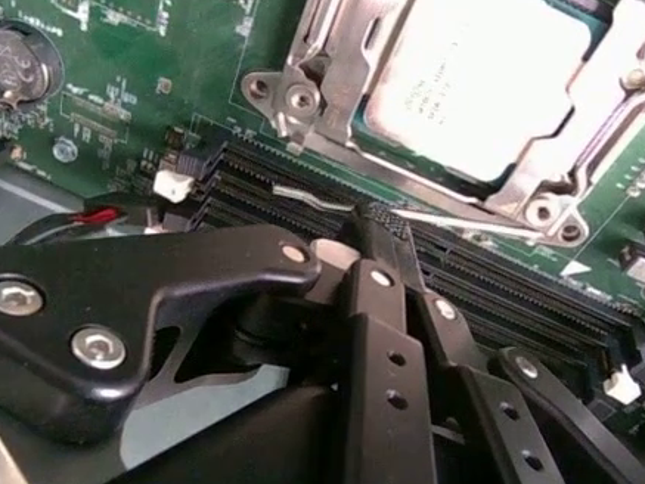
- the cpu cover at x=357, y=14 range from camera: 135 mm
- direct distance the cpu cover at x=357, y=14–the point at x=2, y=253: 93 mm
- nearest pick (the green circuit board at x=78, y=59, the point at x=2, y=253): the point at x=2, y=253
